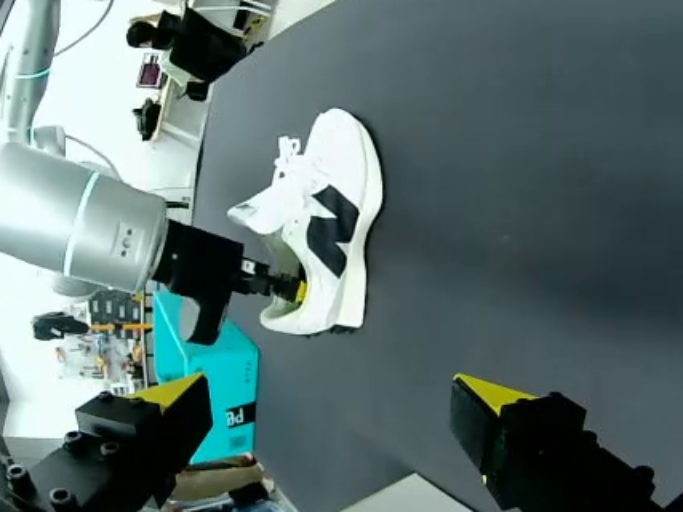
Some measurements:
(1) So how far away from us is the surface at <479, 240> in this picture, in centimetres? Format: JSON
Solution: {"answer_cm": 30.7}
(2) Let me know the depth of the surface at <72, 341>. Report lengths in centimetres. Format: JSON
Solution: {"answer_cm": 260.7}
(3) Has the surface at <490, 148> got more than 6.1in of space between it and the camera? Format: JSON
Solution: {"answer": true}
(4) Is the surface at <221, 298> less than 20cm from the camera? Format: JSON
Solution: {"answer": false}
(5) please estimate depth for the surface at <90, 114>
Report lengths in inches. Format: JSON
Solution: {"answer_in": 88.8}
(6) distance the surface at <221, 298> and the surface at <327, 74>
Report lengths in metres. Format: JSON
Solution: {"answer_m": 0.406}
